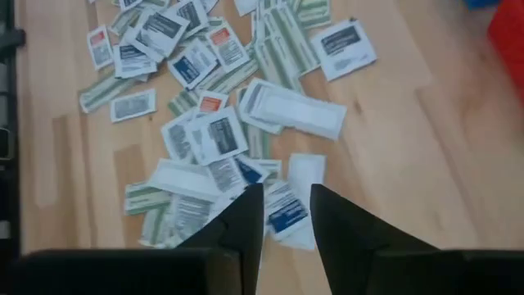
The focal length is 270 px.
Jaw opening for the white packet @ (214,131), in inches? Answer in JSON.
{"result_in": 2.2}
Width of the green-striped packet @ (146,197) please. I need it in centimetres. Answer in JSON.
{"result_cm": 3.2}
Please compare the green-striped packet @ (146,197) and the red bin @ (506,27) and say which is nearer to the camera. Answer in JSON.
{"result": "red bin"}
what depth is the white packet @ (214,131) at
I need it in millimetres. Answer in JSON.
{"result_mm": 279}
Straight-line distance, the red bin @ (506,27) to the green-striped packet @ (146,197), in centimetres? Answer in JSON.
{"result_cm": 36.7}
